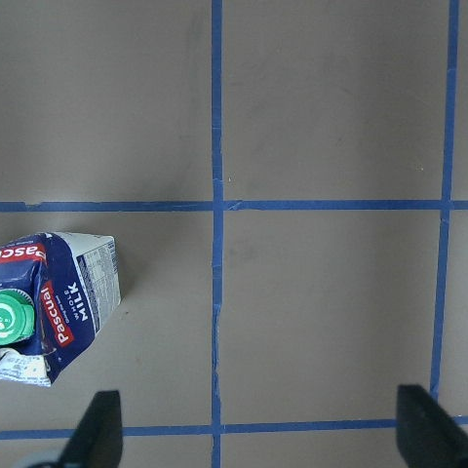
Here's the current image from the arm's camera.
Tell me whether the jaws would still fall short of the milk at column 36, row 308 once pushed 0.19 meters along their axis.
No
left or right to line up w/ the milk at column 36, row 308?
Left
